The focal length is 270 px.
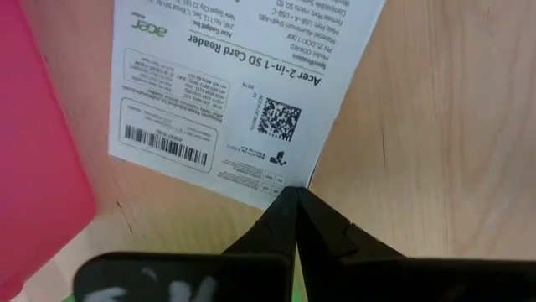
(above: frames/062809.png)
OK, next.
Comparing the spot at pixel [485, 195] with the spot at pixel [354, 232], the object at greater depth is the spot at pixel [485, 195].
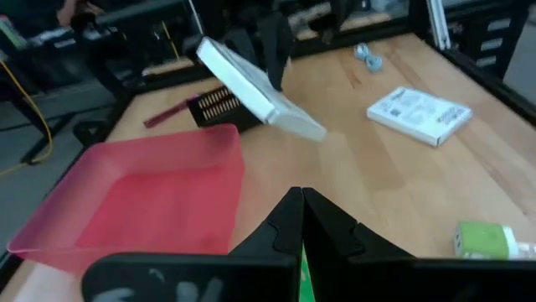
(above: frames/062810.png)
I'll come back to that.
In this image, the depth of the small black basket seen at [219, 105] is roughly 506 mm.
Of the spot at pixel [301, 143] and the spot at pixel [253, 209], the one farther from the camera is the spot at pixel [301, 143].
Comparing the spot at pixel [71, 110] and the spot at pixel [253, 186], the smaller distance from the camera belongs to the spot at pixel [253, 186].
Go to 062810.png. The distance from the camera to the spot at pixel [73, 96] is 3145 mm.
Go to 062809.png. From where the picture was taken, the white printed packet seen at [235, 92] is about 96 mm away.
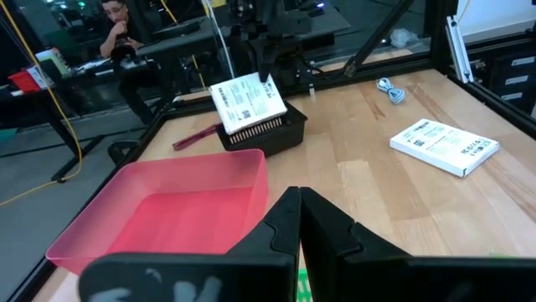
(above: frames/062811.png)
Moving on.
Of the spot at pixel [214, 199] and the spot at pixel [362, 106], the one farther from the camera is the spot at pixel [362, 106].
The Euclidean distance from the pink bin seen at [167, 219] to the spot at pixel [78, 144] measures 2853 mm.
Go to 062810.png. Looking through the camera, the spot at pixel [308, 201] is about 90 mm away.
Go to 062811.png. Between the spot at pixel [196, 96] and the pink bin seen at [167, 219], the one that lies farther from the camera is the spot at pixel [196, 96].
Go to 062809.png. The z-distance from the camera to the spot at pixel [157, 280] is 36 mm.
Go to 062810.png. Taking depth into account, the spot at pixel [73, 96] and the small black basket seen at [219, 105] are 3494 mm apart.
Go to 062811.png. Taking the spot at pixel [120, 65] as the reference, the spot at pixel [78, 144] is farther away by 763 mm.
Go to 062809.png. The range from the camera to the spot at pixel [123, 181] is 141 mm.
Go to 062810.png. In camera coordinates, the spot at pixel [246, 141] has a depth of 465 mm.
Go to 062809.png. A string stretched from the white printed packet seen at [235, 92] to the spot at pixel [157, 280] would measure 71 mm.
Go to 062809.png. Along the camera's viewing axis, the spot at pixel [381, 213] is 113 mm out.
